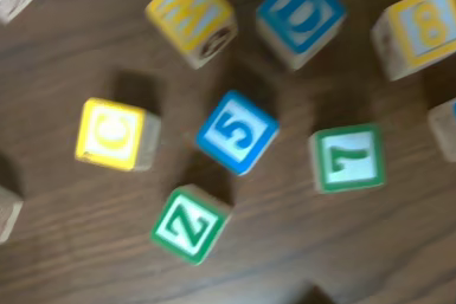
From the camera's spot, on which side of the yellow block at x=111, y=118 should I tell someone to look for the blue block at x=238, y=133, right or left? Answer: right
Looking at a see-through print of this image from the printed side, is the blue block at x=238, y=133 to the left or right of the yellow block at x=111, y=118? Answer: right
